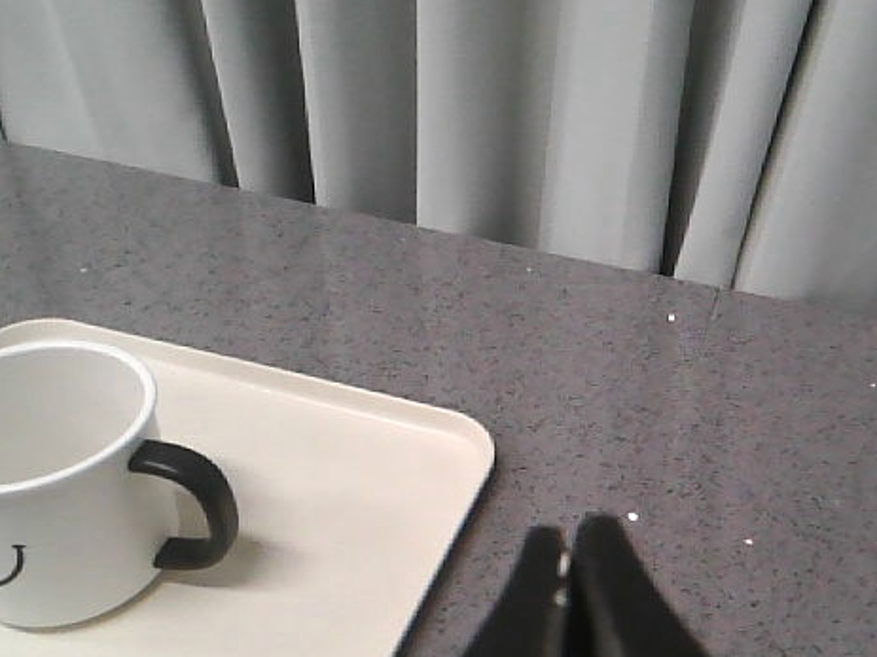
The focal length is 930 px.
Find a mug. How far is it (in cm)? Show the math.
Position in the image: (72, 521)
Opposite edges: (102, 345), (102, 612)
Size in the image = 612 - 345 = 267 px
Actual size ≈ 11.1 cm
Depth = focal length · actual size / size in the image = 930 · 11.1 / 267 = 38.7 cm
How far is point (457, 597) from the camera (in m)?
0.42
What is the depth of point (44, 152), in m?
0.74
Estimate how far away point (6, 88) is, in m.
0.74
